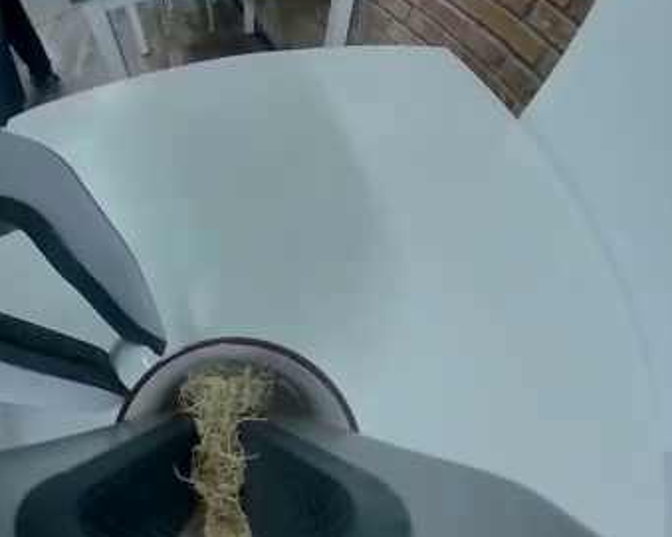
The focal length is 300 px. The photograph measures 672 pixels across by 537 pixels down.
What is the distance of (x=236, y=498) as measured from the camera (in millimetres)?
93

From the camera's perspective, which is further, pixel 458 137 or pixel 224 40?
pixel 224 40

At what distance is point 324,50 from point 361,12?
2.274 feet

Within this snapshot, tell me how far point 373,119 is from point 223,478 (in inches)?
11.98

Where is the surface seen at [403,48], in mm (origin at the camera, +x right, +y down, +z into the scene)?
(108, -284, 361)

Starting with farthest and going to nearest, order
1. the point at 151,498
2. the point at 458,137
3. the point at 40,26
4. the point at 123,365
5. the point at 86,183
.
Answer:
the point at 40,26, the point at 458,137, the point at 86,183, the point at 123,365, the point at 151,498

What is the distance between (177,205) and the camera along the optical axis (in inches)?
7.88

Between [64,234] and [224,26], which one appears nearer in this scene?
[64,234]

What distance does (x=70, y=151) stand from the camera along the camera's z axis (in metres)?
0.19

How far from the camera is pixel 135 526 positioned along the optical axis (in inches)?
2.10

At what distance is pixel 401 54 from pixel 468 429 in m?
0.40

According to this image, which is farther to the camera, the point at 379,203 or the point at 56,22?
the point at 56,22

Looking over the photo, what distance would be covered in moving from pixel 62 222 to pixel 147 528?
10.3 centimetres

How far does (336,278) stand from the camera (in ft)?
0.70

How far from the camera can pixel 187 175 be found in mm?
212

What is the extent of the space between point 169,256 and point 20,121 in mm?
273

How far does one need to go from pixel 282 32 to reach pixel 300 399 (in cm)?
168.3

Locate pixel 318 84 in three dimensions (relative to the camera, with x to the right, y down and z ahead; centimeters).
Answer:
(-0.8, -19.2, 29.0)

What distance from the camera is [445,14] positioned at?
56.0 cm

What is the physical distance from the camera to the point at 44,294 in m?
0.15

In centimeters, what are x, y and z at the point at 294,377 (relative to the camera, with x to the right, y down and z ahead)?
(-1.4, 4.2, 11.3)

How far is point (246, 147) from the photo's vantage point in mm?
236

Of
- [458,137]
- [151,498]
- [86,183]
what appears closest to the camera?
[151,498]
